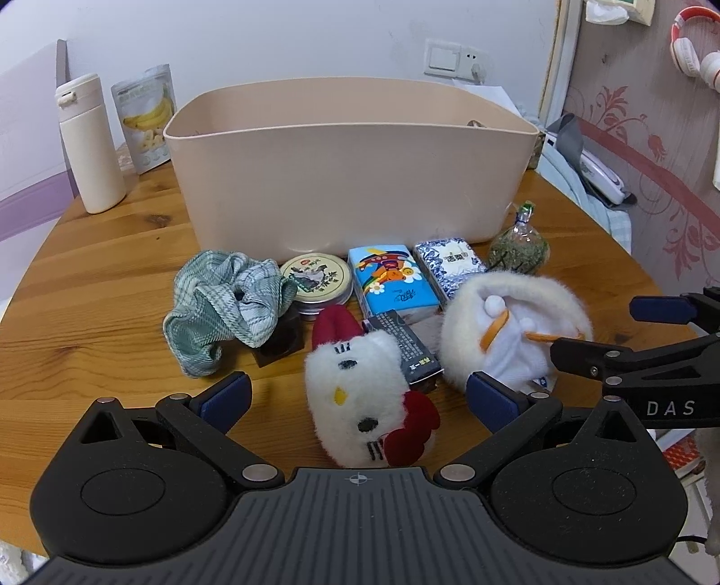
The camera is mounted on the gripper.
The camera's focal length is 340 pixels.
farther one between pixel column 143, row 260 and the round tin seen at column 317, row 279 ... pixel column 143, row 260
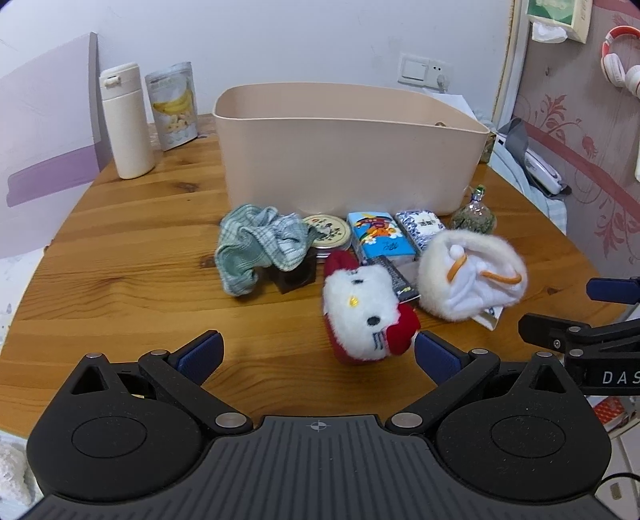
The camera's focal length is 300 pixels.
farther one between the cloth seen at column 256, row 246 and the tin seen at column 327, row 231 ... the tin
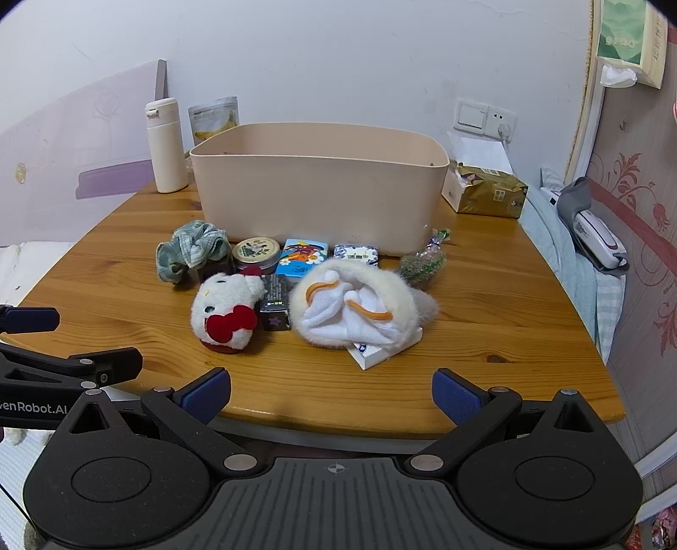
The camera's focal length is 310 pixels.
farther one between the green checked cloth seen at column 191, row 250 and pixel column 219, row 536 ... the green checked cloth seen at column 191, row 250
